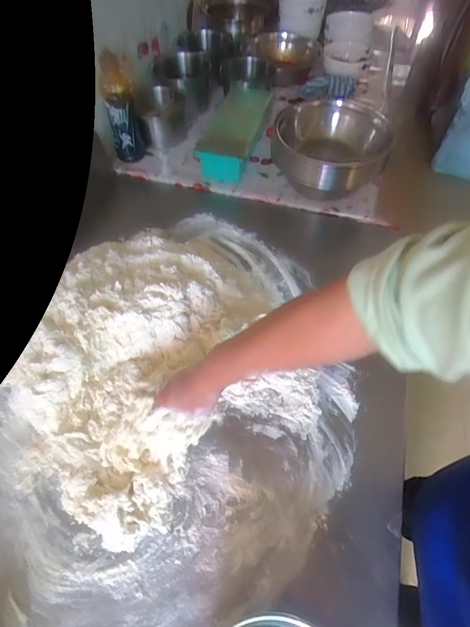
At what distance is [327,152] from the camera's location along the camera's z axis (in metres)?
0.820

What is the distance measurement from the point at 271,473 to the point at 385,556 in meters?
0.167

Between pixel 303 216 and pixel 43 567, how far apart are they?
0.753 meters

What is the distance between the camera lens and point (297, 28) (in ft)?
3.797

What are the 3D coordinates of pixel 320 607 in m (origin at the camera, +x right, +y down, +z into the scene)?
(0.100, 0.342, 0.421)

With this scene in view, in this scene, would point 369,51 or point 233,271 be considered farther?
point 369,51

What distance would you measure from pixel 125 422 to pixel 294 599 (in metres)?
0.294

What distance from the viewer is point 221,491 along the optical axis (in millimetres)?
489

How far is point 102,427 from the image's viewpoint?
0.494 m

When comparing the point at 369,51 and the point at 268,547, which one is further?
the point at 369,51

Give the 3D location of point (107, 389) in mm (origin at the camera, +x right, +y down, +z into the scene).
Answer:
(-186, 111, 525)

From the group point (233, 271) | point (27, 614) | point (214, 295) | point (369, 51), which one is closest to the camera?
point (27, 614)

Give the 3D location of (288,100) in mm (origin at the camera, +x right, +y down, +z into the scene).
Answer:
(151, -606, 1025)

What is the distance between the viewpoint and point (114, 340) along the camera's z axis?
0.555 metres

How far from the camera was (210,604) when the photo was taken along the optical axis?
0.421 metres

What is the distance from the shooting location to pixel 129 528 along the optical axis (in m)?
0.443

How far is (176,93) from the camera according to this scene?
0.896m

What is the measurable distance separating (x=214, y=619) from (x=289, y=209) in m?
0.715

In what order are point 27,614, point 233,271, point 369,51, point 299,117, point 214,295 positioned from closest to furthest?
point 27,614 → point 214,295 → point 233,271 → point 299,117 → point 369,51

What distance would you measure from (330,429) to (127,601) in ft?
1.097

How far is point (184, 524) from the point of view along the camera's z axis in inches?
18.31

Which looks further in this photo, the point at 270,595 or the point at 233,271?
the point at 233,271

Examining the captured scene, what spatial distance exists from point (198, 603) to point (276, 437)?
0.219 m
